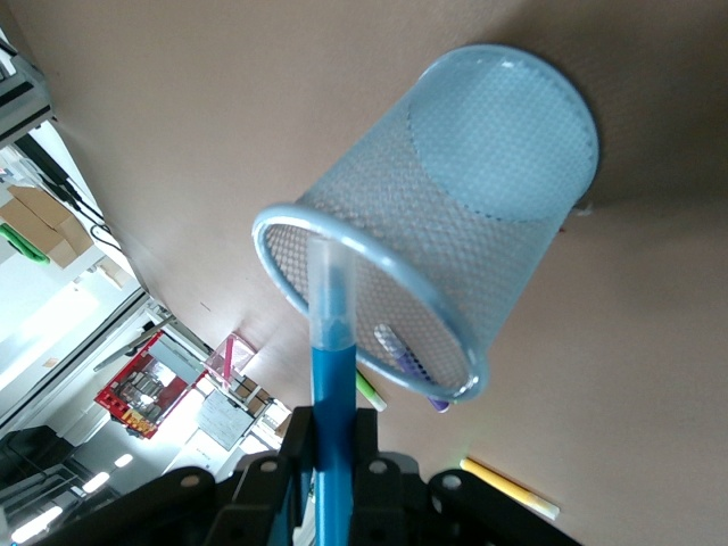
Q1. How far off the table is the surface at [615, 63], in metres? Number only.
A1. 0.000

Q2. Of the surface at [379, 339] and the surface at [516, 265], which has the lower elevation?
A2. surface at [516, 265]

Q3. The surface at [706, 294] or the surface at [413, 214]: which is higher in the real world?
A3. surface at [413, 214]

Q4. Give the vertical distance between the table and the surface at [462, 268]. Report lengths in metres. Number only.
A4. 0.085

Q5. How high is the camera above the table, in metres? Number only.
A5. 0.145

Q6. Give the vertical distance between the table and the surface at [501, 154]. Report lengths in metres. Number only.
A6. 0.047

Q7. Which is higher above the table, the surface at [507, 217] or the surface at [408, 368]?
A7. surface at [408, 368]

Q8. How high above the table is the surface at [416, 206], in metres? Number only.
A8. 0.080

